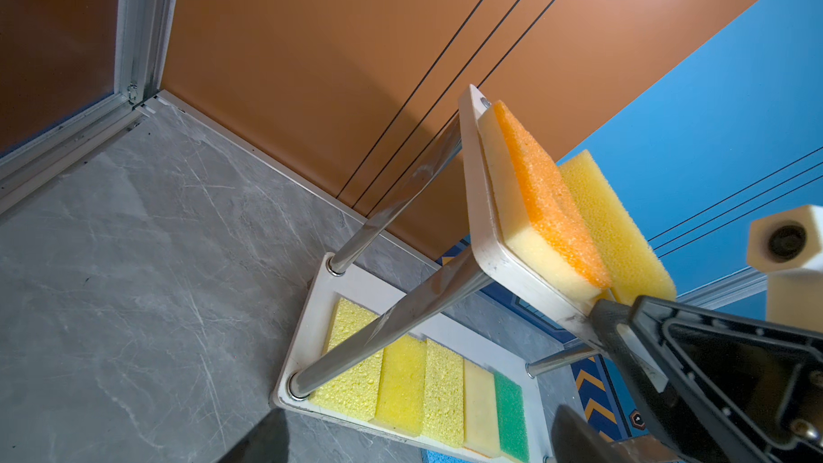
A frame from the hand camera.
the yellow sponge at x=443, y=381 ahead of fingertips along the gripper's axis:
0.25 metres.
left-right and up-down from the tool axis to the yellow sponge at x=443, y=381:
0.04 metres right / 0.27 metres down.
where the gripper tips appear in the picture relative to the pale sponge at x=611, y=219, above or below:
Below.
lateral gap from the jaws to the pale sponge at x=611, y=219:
0.13 metres right.
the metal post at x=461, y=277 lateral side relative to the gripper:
Right.
